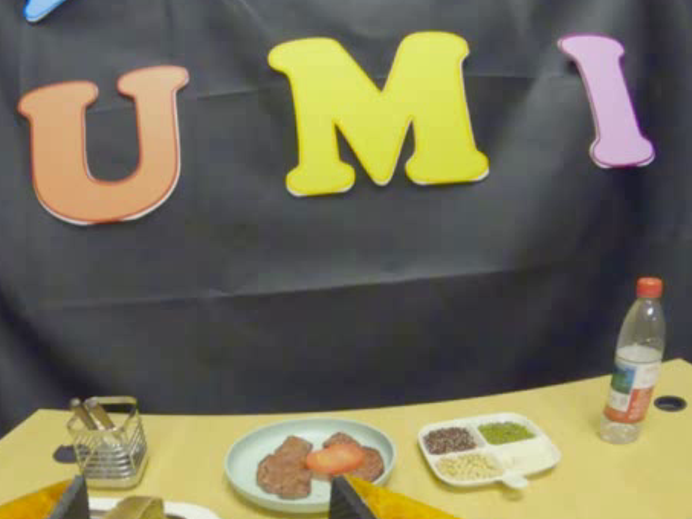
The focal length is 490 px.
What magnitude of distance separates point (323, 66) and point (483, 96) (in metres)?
0.299

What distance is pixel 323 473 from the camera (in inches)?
20.63

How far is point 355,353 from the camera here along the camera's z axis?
2.805 feet

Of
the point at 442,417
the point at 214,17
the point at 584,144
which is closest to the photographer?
the point at 442,417

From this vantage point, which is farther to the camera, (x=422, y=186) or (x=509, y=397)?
(x=422, y=186)

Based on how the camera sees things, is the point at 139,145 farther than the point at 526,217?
No

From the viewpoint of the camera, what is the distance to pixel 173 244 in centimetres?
81.1

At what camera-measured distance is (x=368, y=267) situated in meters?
0.849

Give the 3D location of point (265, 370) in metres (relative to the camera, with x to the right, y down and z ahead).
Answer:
(-0.137, 0.224, 0.841)

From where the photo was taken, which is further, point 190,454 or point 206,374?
point 206,374

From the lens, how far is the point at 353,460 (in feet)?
1.784

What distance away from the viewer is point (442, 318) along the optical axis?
2.834ft

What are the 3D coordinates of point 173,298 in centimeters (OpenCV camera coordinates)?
(-29.7, 7.8, 81.4)

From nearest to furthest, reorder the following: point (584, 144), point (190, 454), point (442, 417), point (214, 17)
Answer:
point (190, 454) → point (442, 417) → point (214, 17) → point (584, 144)

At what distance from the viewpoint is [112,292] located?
0.798 meters

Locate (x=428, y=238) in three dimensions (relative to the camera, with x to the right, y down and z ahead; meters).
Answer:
(0.146, -0.041, 0.854)

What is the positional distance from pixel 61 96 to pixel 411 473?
912 mm

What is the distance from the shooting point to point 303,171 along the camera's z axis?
83.2 cm

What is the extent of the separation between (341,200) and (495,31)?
19.68 inches

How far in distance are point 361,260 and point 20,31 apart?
85.2 centimetres

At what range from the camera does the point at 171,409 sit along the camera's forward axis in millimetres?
827

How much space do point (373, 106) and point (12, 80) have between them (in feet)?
2.275

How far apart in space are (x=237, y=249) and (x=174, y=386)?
310 millimetres
